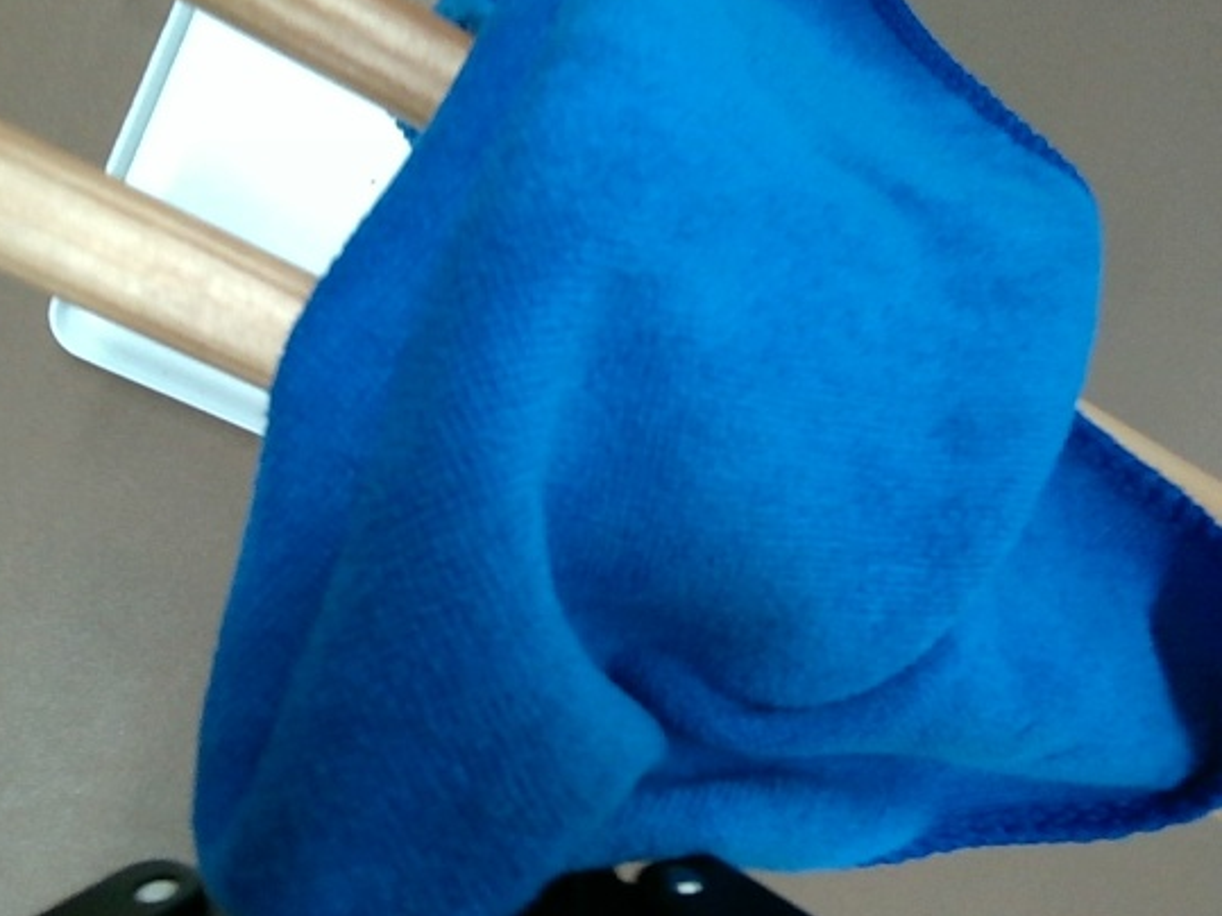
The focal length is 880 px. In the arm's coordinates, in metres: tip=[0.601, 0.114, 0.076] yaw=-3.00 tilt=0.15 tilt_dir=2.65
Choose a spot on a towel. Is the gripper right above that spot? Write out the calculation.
Towel: pixel (724, 470)
Spot straight below the gripper: (429, 626)
Error right in the image ≈ 0.029 m
Error up in the image ≈ 0.071 m
Image right, in the arm's axes = (cos(yaw), sin(yaw)) = (cos(-3.00), sin(-3.00)) = (-0.990, -0.141)
Image up, in the arm's axes = (-sin(yaw), cos(yaw)) = (0.141, -0.990)
Move = error right × image right + error up × image up = 0.029 × (-0.990, -0.141) + 0.071 × (0.141, -0.990) = (-0.019, -0.074) m
Target = tip + move = (0.601, 0.114) + (-0.019, -0.074) = (0.582, 0.040) m
Distance to move = √((-0.019)² + (-0.074)²) = 0.076 m
Lined up (within 0.02 m)? 0.076 ≥ 0.02, so no
